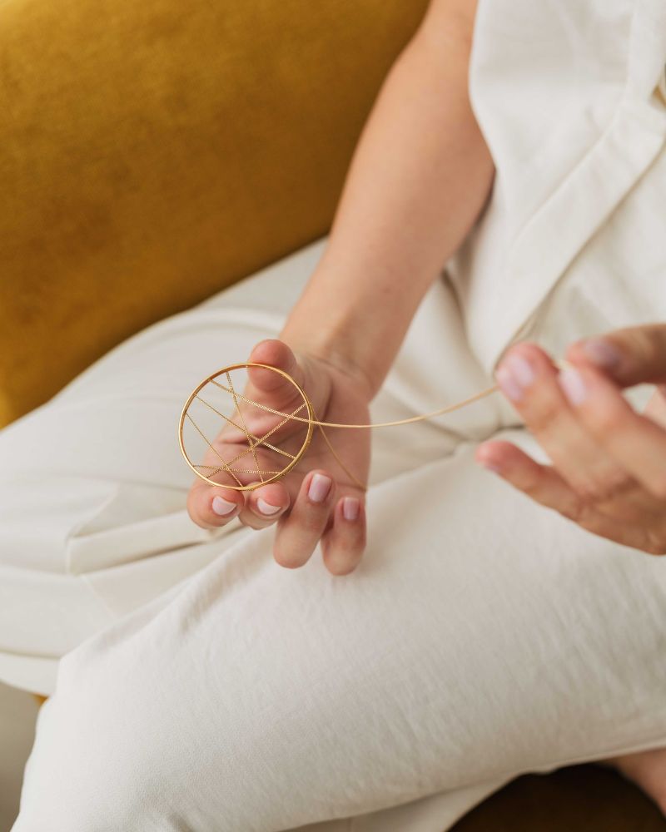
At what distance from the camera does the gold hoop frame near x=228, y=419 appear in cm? 57.2 centimetres
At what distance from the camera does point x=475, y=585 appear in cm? 54.4 centimetres
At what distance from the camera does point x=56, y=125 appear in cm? 68.1 centimetres
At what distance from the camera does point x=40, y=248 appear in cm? 69.7 centimetres
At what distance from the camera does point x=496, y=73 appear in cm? 60.8 centimetres
